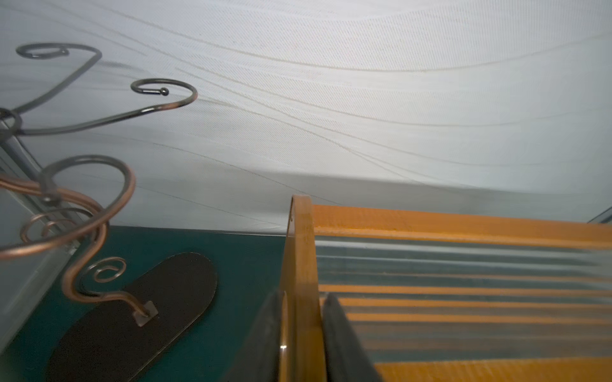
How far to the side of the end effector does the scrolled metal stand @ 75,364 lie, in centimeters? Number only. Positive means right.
-29.3
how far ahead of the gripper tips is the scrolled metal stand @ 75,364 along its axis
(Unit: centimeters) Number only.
8.7
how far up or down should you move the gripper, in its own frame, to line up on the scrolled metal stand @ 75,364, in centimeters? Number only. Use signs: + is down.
23.1
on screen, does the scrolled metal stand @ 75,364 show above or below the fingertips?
below
